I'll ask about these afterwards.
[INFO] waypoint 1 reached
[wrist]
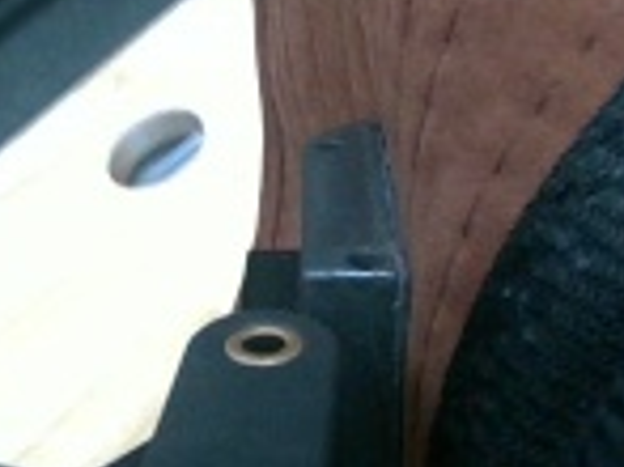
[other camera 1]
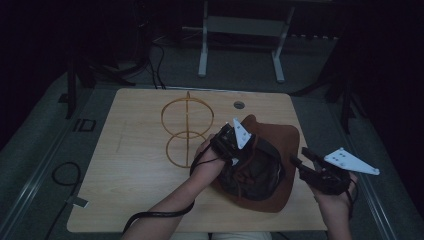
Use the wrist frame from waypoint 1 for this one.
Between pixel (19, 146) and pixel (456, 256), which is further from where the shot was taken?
Pixel (19, 146).
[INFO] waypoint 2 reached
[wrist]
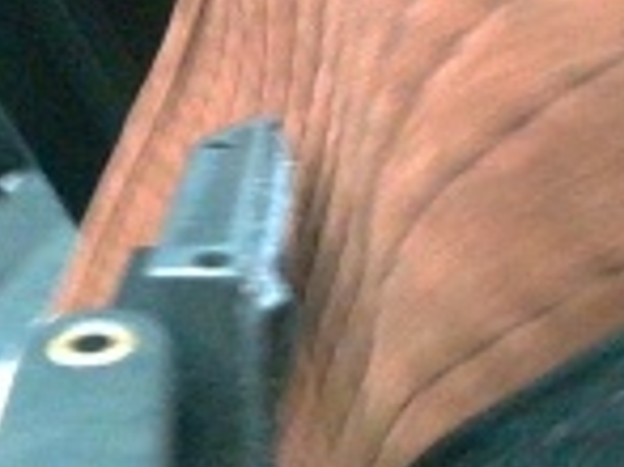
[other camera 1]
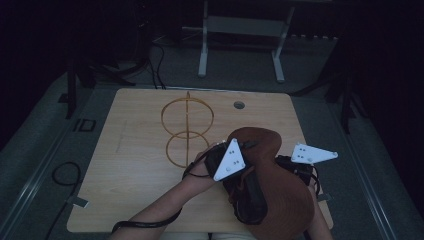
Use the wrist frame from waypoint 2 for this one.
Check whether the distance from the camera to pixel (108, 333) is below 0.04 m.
Nope.
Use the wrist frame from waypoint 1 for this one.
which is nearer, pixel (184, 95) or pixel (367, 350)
Pixel (367, 350).
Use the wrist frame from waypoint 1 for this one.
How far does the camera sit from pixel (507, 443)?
0.073 m.
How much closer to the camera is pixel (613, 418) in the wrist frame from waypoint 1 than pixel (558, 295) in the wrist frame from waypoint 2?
0.023 m.
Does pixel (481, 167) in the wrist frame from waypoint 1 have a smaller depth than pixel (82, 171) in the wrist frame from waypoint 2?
Yep.
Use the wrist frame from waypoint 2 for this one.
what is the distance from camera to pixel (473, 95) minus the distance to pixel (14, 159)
-2.492 m.
